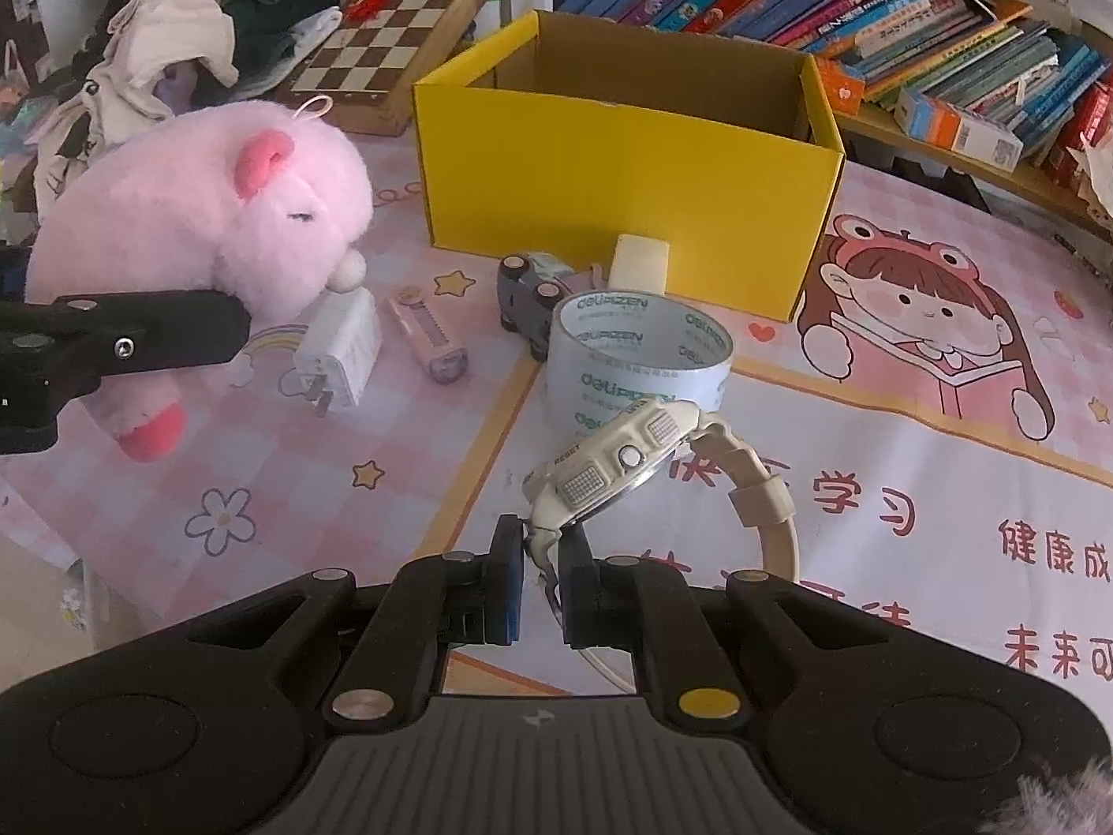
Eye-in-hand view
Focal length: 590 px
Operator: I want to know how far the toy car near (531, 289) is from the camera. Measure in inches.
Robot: 11.7 in
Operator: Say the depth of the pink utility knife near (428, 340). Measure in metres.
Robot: 0.308 m
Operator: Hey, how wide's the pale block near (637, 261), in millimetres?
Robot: 30 mm
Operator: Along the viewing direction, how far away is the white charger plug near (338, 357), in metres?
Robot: 0.265 m
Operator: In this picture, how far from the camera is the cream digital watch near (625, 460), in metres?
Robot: 0.124 m
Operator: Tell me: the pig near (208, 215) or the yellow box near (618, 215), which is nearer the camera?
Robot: The pig
